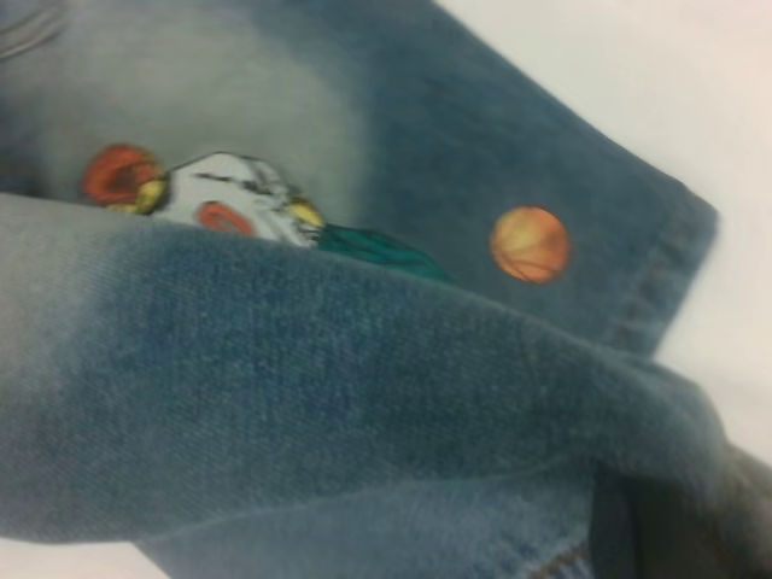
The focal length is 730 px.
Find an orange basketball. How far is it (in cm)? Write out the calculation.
Position in the image: (530, 244)
Edges: (490, 244), (569, 244)
Apparent span = 569 - 490 = 79 px
Actual span: about 3.1 cm
Depth = focal length * actual span / apparent span = 730 * 3.1 / 79 = 28.6 cm
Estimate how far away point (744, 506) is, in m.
0.109
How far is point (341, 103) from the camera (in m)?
0.299
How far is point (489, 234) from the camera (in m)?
0.288
